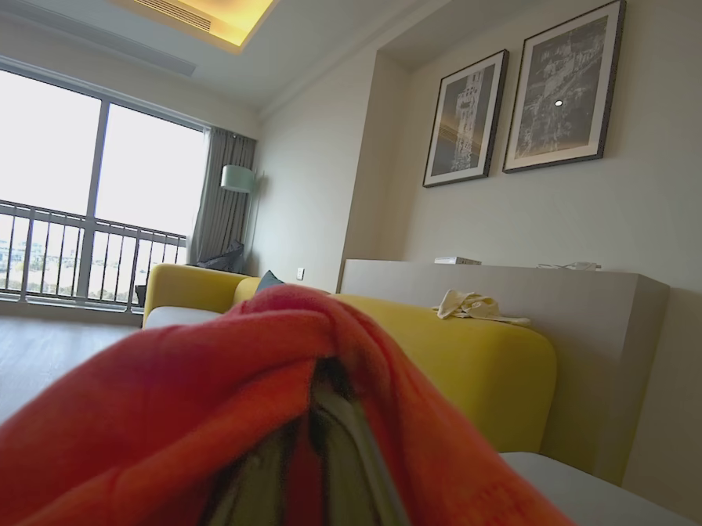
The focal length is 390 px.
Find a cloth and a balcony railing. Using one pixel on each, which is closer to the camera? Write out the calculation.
Cloth: at (464, 304), depth ≈ 120.5 cm
Balcony railing: at (26, 251), depth ≈ 303.5 cm
Compare the depths: 120.5 < 303.5
Closer to the camera: cloth
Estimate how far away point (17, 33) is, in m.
2.738
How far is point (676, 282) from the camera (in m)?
1.078
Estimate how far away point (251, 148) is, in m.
3.657
